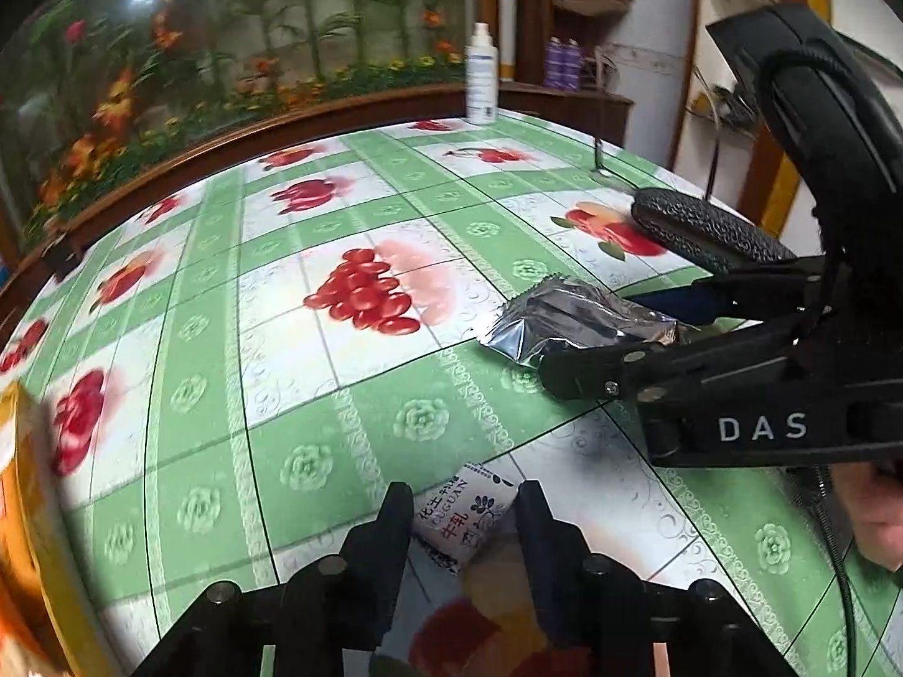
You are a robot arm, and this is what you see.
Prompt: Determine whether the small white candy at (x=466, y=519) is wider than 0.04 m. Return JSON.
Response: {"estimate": false}

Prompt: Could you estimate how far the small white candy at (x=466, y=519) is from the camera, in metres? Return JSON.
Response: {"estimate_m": 0.109}

